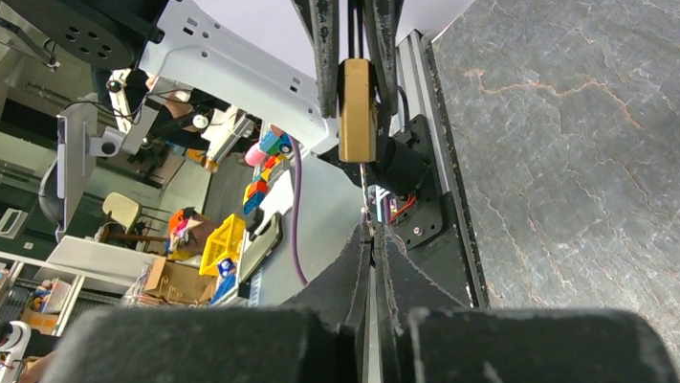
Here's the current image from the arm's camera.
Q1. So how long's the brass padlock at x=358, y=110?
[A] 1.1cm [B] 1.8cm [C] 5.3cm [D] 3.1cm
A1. [D]

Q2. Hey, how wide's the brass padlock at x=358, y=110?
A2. 1.1cm.

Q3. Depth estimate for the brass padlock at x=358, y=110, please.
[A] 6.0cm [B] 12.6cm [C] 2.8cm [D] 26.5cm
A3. [B]

